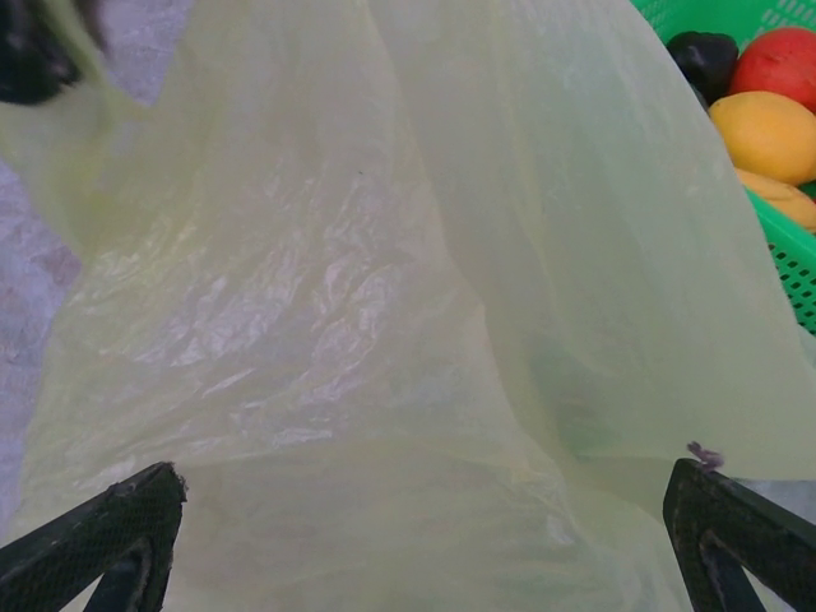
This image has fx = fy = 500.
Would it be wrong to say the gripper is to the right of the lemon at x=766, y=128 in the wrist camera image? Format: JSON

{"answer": "yes"}

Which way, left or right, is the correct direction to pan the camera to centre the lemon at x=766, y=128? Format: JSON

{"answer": "right"}

